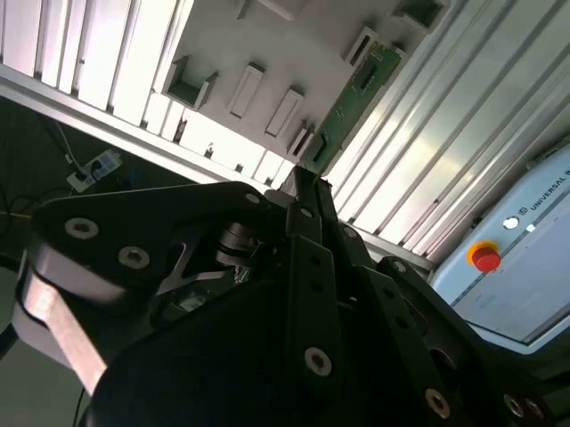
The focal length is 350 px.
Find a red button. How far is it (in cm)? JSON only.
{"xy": [485, 258], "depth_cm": 41.0}
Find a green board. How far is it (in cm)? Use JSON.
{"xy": [370, 76], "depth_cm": 15.3}
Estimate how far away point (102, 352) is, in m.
0.063
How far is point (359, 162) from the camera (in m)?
0.418
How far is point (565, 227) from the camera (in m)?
0.410
